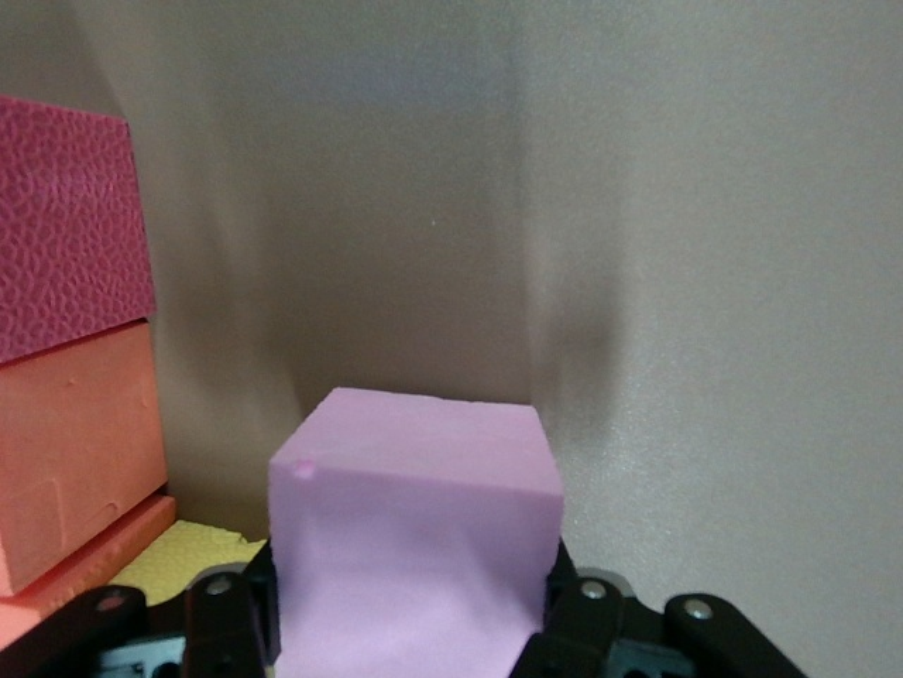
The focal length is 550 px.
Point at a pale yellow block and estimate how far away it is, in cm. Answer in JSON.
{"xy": [186, 550], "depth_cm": 18.7}
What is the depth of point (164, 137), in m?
0.17
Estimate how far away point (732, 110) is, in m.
0.14
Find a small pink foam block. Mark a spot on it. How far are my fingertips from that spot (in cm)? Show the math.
Where the fingertips would meet: pixel (421, 552), depth ≈ 16.4 cm
Small pink foam block: pixel (418, 504), depth ≈ 11.1 cm
Forward = object depth - fingertip depth = 11.1 - 16.4 = -5.3 cm
Right of the fingertips ≈ 0.3 cm
Down from the fingertips ≈ -3.0 cm
Distance = √(forward² + right² + down²) = √((-5.3)² + 0.3² + (-3.0)²) = 6.1 cm
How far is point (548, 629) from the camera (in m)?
0.09
